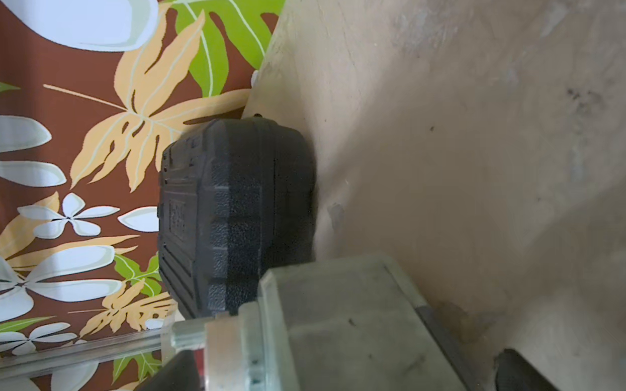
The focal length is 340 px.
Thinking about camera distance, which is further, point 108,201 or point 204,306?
point 108,201

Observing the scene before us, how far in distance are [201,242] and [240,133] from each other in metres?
0.068

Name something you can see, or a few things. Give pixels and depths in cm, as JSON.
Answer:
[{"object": "black hard case", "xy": [229, 211], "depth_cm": 19.9}]

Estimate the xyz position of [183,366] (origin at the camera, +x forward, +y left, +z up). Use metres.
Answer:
(0.095, 0.033, -0.041)

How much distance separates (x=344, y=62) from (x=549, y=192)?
0.452 feet

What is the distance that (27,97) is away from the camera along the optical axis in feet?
1.041

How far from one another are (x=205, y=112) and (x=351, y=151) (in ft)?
0.781

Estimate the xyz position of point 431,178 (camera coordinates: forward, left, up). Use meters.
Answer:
(0.147, -0.053, 0.007)

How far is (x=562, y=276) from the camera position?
10.2cm

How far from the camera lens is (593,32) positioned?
0.093 m

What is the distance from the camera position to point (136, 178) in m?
0.436

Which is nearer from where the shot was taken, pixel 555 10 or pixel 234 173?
pixel 555 10

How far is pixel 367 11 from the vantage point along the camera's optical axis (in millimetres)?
185

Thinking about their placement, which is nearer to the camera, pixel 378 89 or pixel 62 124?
pixel 378 89

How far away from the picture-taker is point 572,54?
97 millimetres

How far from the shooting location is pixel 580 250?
9.7 centimetres

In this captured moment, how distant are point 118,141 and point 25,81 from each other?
0.303 ft

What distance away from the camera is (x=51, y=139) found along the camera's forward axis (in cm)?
35.9
